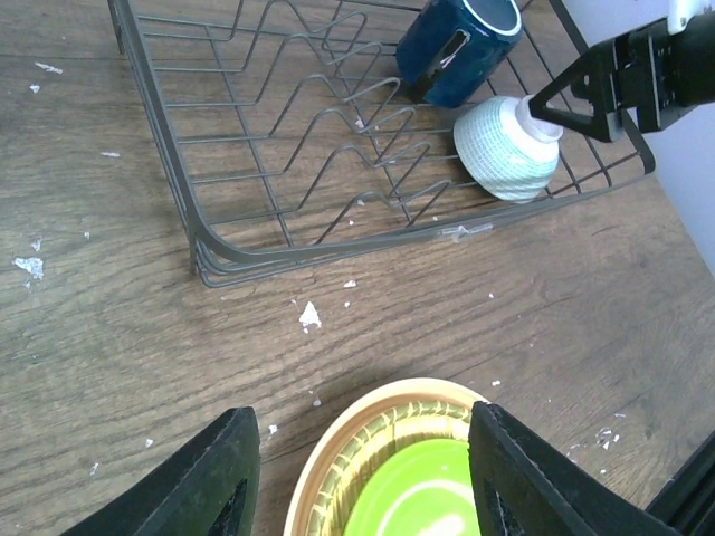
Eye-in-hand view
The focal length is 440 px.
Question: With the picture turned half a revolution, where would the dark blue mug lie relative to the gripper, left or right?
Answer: Left

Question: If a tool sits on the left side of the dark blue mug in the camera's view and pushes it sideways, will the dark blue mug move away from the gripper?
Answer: Yes

